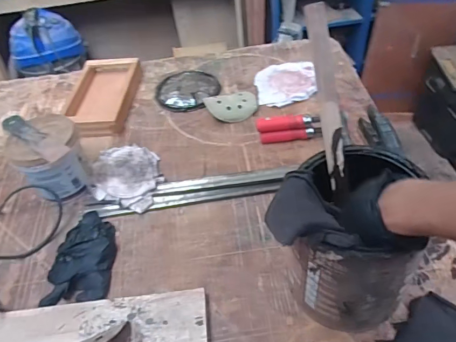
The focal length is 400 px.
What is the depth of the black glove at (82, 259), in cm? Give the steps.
Opposite edges: (95, 211), (67, 300)
Real span ≈ 15.4 cm
Span in pixels = sqrt((95 - 67)^2 + (300 - 211)^2) = 93 px
Distance = focal length * real span / span in pixels = 400 * 15.4 / 93 = 66.2 cm
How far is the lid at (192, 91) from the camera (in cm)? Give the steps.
Opposite edges: (155, 99), (219, 82)
Real span ≈ 15.8 cm
Span in pixels = sqrt((219 - 155)^2 + (99 - 82)^2) = 66 px
Distance = focal length * real span / span in pixels = 400 * 15.8 / 66 = 95.8 cm
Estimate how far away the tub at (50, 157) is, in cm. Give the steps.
Opposite edges: (5, 156), (80, 156)
Real span ≈ 13.8 cm
Span in pixels = 80 - 5 = 75 px
Distance = focal length * real span / span in pixels = 400 * 13.8 / 75 = 73.6 cm
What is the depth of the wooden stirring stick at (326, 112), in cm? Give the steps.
Opposite edges: (314, 3), (343, 195)
Real span ≈ 23.5 cm
Span in pixels = sqrt((343 - 314)^2 + (195 - 3)^2) = 194 px
Distance = focal length * real span / span in pixels = 400 * 23.5 / 194 = 48.5 cm
